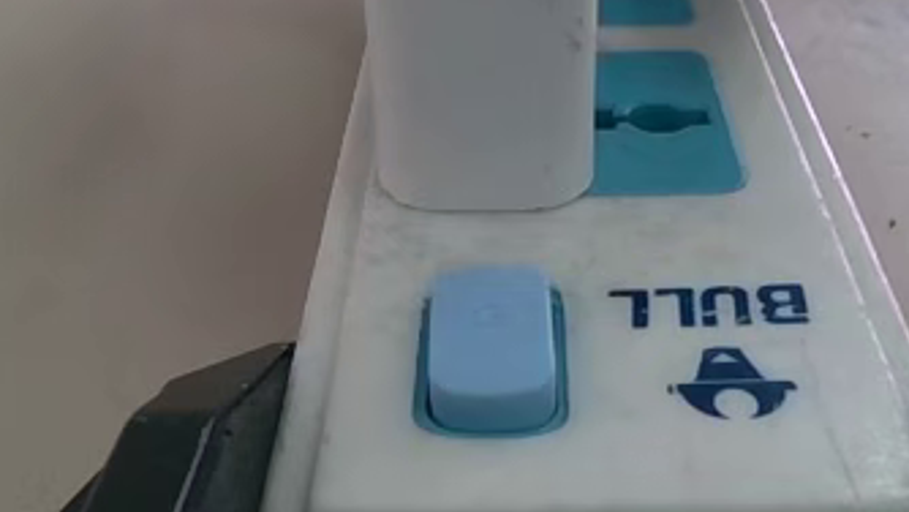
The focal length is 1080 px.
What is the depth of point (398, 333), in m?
0.098
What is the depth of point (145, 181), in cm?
18.1
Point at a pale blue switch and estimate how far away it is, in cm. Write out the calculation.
Position in the image: (491, 358)
Endpoints: (425, 351), (556, 351)
Span in the image = 556 - 425 = 131 px
Actual span ≈ 1.1 cm
Depth = focal length × actual span / span in the image = 1080 × 1.1 / 131 = 9.1 cm
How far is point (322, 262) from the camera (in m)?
0.109
